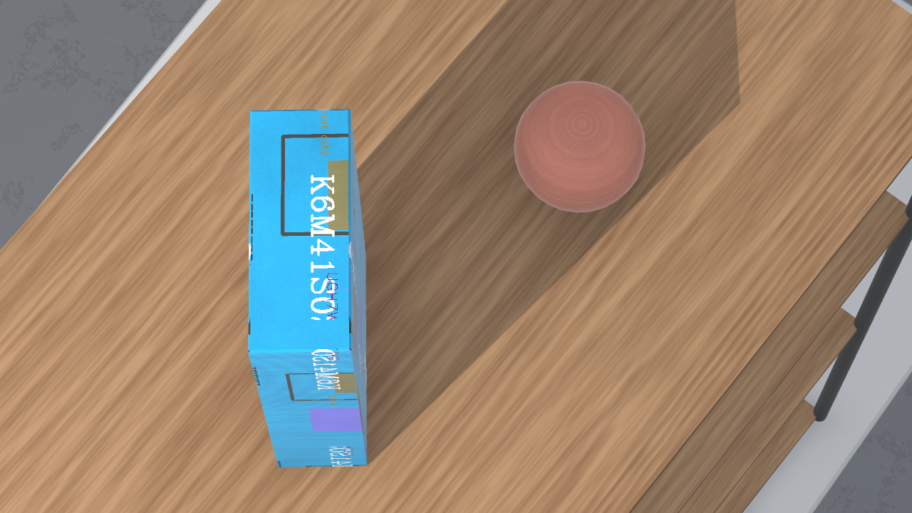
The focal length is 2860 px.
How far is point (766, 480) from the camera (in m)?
1.849
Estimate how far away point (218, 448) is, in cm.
122.7
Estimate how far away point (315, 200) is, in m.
1.070
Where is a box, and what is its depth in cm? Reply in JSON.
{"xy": [308, 286], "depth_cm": 106.0}
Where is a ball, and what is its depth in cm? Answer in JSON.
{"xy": [579, 146], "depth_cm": 121.0}
